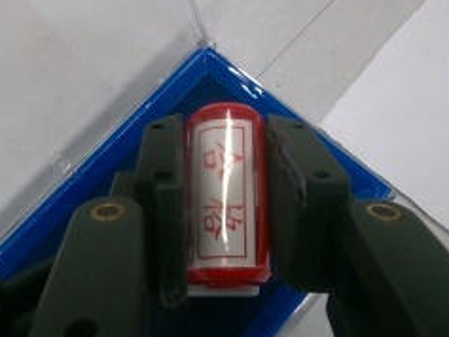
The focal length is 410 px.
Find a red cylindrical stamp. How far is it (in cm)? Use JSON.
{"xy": [226, 186], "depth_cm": 10.4}
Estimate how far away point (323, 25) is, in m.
0.168
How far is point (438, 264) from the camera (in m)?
0.066
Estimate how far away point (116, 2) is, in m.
0.172
